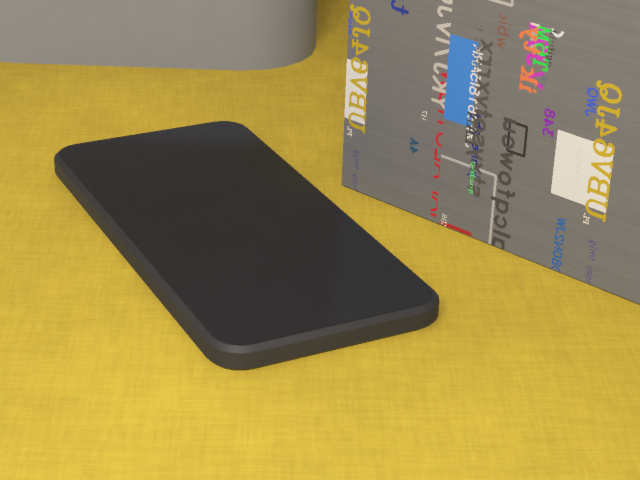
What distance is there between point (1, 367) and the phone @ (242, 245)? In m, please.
Roughly 0.089 meters.

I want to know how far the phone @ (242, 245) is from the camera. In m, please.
Roughly 0.471 meters.

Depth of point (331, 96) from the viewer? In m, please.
Roughly 0.606 meters.

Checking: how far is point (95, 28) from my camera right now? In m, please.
Roughly 0.621 meters.

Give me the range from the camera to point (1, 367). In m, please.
Roughly 0.419 meters.

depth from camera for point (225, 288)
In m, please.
Roughly 0.446 meters.

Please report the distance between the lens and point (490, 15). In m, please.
Roughly 0.464 meters.

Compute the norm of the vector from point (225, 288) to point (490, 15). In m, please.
Roughly 0.116 meters.

